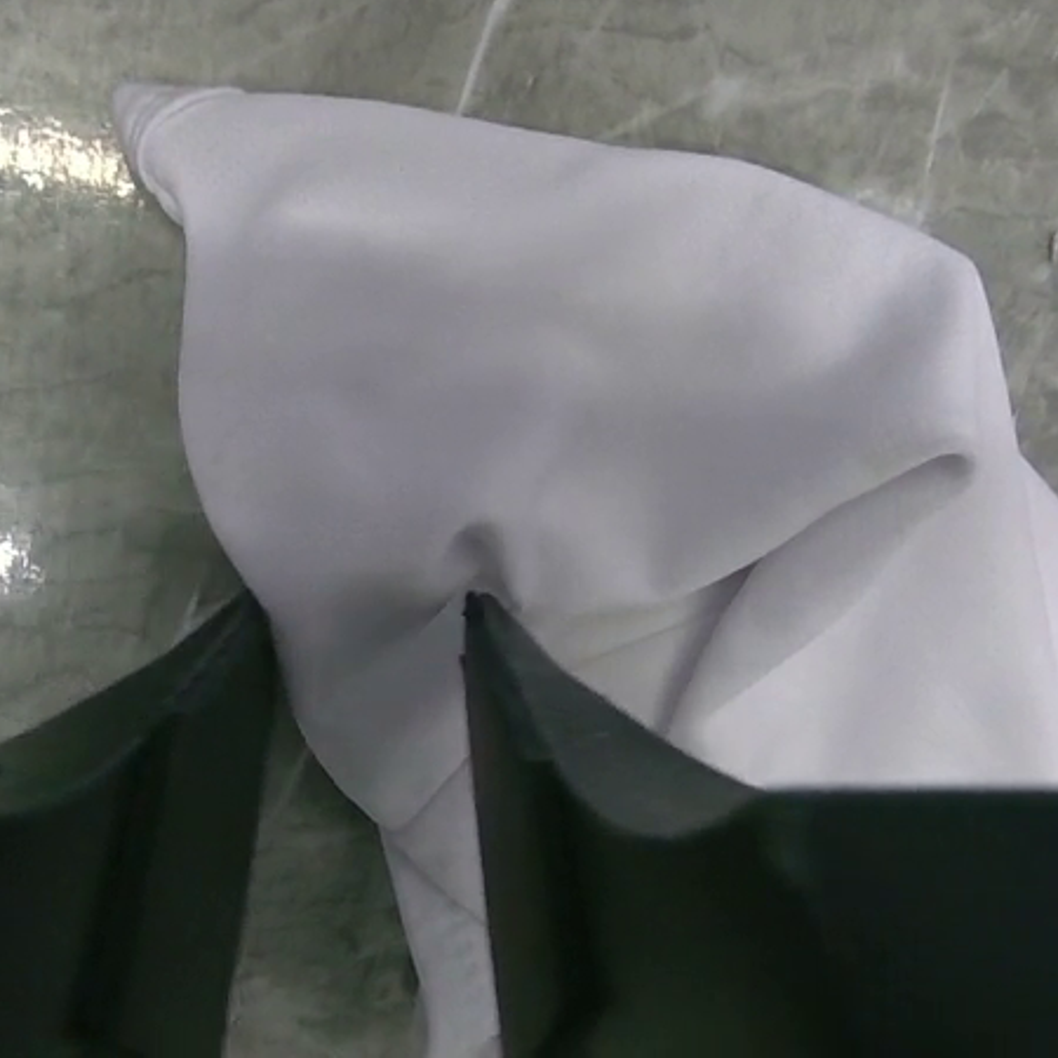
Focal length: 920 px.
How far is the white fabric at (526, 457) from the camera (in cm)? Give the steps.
Real size ≈ 12.7 cm
Edge pixels: (212, 522), (997, 362)
Size in pixels = √((997 − 212)² + (522 − 362)²) = 801 px
Depth = focal length × real size / size in pixels = 920 × 12.7 / 801 = 14.6 cm
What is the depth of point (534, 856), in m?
0.06
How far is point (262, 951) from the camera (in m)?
0.17
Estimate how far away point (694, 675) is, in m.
0.16
